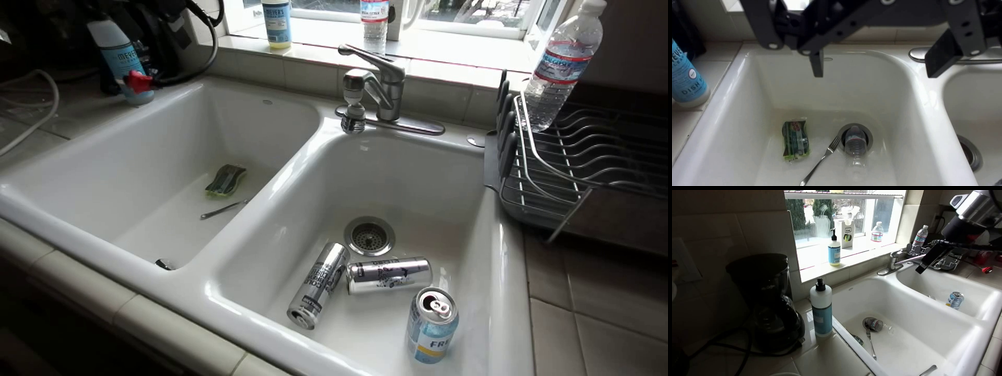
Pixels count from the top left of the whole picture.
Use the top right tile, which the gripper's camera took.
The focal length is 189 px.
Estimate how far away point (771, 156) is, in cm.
38.4
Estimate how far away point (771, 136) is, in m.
0.41
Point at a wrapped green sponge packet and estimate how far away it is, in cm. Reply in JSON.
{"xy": [795, 139], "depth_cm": 39.4}
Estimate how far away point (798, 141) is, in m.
0.39
